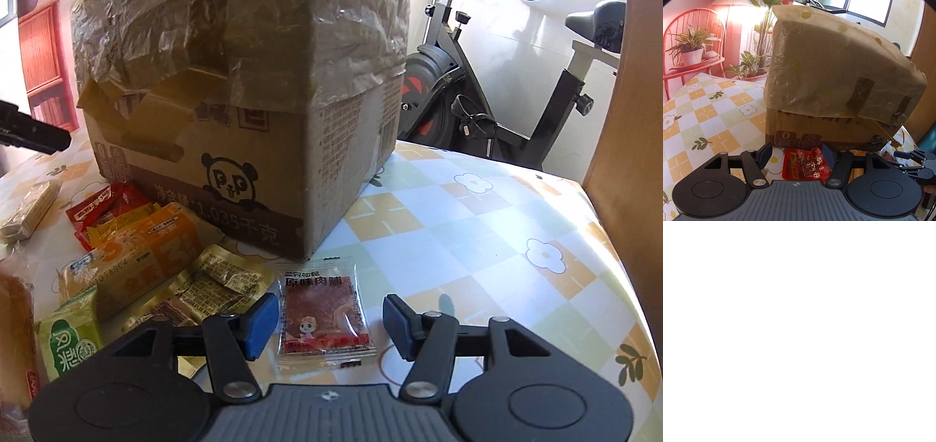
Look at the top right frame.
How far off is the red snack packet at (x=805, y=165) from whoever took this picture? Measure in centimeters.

21.6 cm

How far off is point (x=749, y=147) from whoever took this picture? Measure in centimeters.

22.6 cm

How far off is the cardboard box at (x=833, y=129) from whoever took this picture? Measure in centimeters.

20.8 cm

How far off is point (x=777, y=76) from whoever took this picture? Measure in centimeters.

14.5 cm

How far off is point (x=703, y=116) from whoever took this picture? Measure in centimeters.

24.9 cm

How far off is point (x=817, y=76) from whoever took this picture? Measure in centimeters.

14.3 cm

